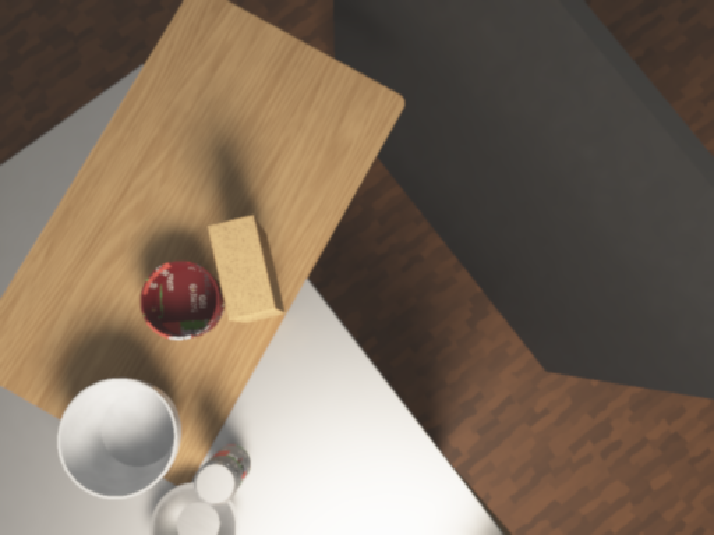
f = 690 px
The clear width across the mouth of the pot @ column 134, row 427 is 14cm.
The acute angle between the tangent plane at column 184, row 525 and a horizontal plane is 1 deg.
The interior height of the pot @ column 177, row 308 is 6cm.
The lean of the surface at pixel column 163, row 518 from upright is 49 deg.
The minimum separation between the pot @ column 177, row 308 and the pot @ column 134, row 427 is 6cm.
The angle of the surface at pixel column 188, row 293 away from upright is 90 deg.
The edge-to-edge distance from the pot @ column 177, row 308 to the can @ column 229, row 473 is 15cm.
